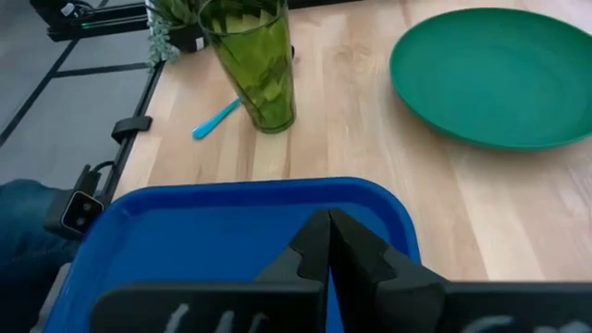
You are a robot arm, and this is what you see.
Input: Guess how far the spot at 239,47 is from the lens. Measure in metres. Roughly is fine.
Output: 0.28 m
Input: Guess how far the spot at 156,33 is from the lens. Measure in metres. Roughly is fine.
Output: 0.50 m
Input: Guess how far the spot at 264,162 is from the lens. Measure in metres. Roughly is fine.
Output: 0.37 m
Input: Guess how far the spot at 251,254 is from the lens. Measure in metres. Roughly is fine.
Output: 0.31 m
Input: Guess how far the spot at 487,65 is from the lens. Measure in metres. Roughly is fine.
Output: 0.39 m
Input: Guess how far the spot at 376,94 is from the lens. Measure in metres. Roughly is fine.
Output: 0.40 m
